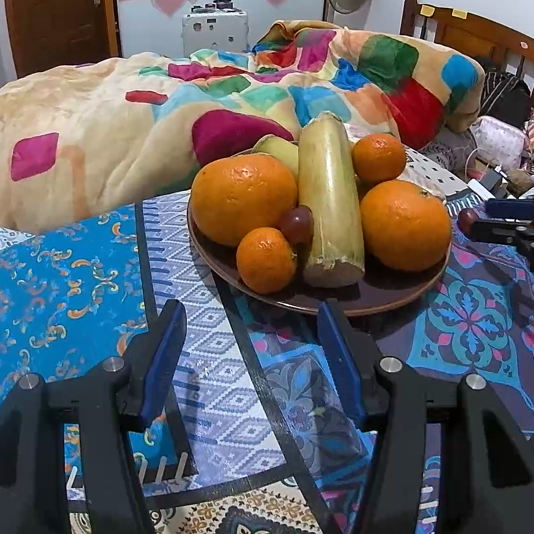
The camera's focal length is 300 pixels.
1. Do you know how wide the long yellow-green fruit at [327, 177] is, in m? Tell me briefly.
roughly 0.034 m
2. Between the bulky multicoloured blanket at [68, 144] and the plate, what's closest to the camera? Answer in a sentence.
It's the plate.
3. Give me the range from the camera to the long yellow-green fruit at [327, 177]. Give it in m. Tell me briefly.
About 0.166 m.
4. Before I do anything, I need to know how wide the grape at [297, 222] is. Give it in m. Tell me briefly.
Probably around 0.017 m.
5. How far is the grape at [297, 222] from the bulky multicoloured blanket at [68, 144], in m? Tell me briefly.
Just about 0.406 m.
